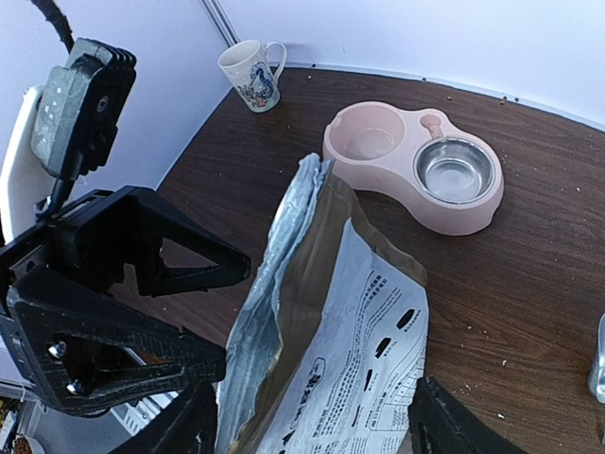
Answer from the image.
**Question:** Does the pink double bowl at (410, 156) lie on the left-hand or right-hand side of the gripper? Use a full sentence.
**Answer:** Aligning the TCP with the pink double bowl at (410, 156) requires a shift to the right.

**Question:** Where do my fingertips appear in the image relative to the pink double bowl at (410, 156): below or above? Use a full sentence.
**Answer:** In the image, the fingertips are below the pink double bowl at (410, 156).

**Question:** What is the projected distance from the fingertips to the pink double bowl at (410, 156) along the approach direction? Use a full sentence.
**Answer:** Depth-wise, along the approach, the pink double bowl at (410, 156) lies in front of the fingers by 381 mm.

